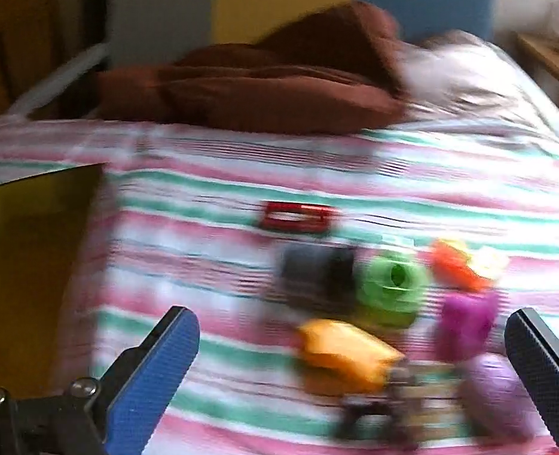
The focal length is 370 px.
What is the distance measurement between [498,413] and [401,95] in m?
0.36

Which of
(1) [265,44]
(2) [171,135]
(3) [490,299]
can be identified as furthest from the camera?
(1) [265,44]

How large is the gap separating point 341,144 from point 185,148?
0.649 feet

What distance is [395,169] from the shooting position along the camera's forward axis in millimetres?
404

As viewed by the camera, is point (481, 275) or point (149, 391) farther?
point (481, 275)

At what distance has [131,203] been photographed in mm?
378

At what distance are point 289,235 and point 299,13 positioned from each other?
72.8 centimetres

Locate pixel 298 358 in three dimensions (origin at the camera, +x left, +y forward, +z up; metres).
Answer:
(-0.011, 0.254, -0.095)

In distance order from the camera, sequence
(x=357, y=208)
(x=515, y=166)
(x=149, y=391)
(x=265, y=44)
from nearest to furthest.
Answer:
(x=149, y=391), (x=357, y=208), (x=515, y=166), (x=265, y=44)

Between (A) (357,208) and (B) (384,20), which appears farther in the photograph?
(B) (384,20)

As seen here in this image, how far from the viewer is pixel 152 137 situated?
47.6 centimetres

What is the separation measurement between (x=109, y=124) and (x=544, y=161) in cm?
64.2

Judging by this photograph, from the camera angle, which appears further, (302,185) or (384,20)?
(384,20)

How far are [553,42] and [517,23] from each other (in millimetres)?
197

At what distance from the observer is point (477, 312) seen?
0.22 m

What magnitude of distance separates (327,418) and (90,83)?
118.1cm

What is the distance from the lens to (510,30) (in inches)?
36.84

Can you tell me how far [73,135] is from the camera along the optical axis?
507mm

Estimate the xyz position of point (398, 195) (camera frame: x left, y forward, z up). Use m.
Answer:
(-0.125, 0.374, 0.033)

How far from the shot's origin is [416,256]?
0.32m

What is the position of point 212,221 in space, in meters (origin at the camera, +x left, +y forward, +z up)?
(0.066, 0.357, 0.005)

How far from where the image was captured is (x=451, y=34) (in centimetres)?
75.1

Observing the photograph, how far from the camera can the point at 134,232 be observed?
0.35 m
